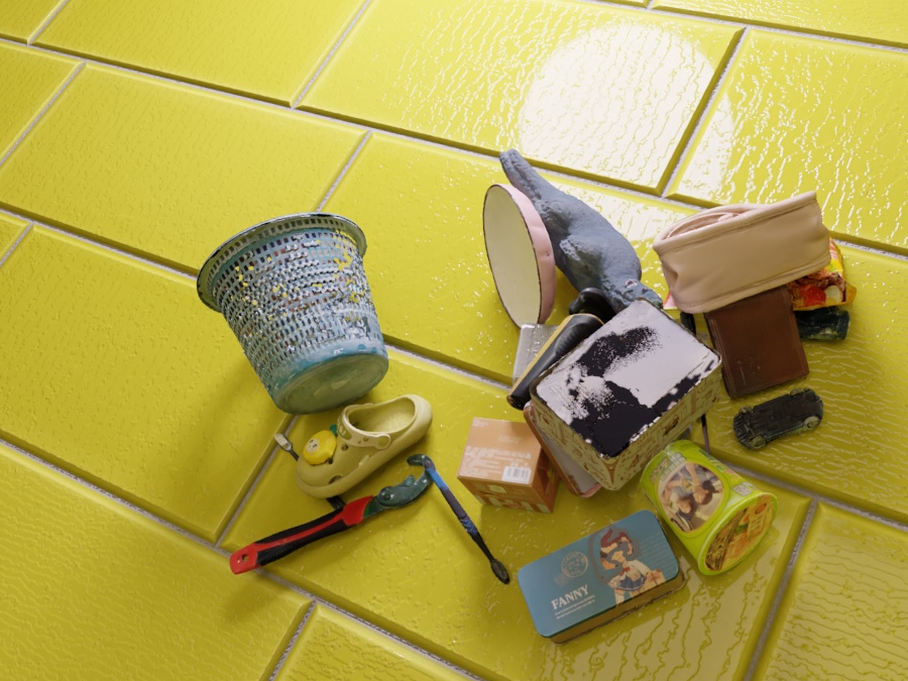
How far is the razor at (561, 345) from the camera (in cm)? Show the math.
Edge pixels: (607, 296), (506, 399)
Actual span parallel to the image plane ~ 16.7 cm
Apparent span = sqrt((607 - 506)**2 + (399 - 296)**2) = 144 px
Focal length ~ 930 px
Depth = focal length * actual span / apparent span = 930 * 16.7 / 144 = 107.9 cm
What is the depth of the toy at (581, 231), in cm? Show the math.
Edge pixels: (506, 150), (630, 304)
Actual span parallel to the image plane ~ 25.1 cm
Apparent span = sqrt((630 - 506)**2 + (304 - 150)**2) = 198 px
Depth = focal length * actual span / apparent span = 930 * 25.1 / 198 = 117.9 cm
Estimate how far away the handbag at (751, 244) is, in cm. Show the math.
Edge pixels: (663, 275), (822, 218)
Actual span parallel to the image plane ~ 20.4 cm
Apparent span = sqrt((822 - 663)**2 + (275 - 218)**2) = 169 px
Depth = focal length * actual span / apparent span = 930 * 20.4 / 169 = 112.3 cm
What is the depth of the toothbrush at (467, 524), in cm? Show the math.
Edge pixels: (423, 457), (508, 583)
Actual span parallel to the image plane ~ 18.1 cm
Apparent span = sqrt((508 - 423)**2 + (583 - 457)**2) = 152 px
Depth = focal length * actual span / apparent span = 930 * 18.1 / 152 = 110.7 cm
